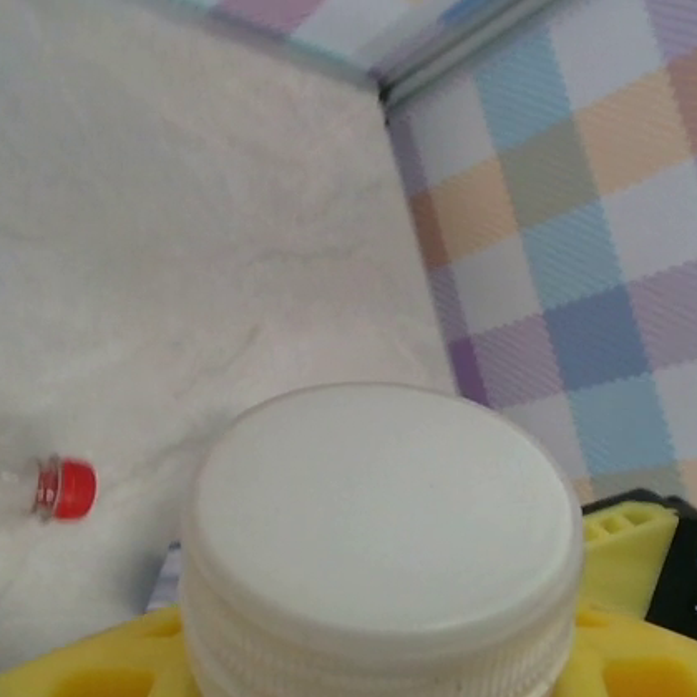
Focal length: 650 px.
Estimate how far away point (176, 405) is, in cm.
40.8
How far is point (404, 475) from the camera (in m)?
0.067
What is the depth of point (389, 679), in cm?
5.2
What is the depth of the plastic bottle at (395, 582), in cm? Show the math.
Real size ≈ 3.7 cm
Endpoints: (181, 582), (578, 582)
Apparent size = 578 − 181 = 397 px
Depth = focal length × real size ÷ apparent size = 650 × 3.7 ÷ 397 = 6.1 cm
